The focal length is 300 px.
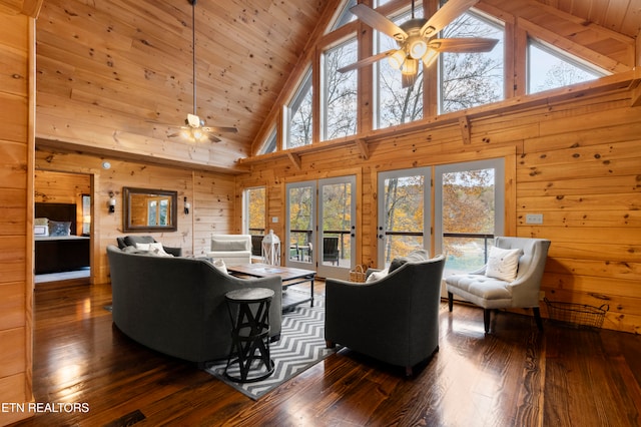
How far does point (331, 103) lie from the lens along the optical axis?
6.05 m

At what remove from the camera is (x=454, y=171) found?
439cm

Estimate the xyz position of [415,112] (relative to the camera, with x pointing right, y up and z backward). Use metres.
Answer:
(1.60, 1.70, -5.01)

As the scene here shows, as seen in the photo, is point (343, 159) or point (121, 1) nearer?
point (121, 1)

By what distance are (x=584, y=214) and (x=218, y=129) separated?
15.7 ft

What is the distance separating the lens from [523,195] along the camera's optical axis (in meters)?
3.85

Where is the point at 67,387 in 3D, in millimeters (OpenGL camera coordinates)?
(-1793, -1232, -2098)

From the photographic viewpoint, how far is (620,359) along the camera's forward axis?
255 centimetres

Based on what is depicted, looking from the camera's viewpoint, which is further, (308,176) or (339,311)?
(308,176)

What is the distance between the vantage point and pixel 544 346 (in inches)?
111

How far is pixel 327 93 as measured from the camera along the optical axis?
6.10 metres

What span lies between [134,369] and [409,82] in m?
3.61

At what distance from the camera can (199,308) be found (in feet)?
7.51

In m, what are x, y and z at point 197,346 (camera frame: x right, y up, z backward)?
(-0.96, -1.04, -2.32)

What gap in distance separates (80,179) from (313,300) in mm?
7975

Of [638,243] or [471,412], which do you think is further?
[638,243]

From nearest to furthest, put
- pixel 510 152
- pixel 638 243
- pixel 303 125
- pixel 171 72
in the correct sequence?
pixel 638 243
pixel 510 152
pixel 171 72
pixel 303 125

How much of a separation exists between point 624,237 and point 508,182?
1.27 meters

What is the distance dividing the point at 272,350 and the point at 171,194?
202 inches

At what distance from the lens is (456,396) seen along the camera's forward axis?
2010mm

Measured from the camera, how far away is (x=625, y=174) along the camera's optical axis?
3256 millimetres

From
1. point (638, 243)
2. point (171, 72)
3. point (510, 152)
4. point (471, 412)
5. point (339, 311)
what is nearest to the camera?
point (471, 412)

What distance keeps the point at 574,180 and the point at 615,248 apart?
0.85 meters
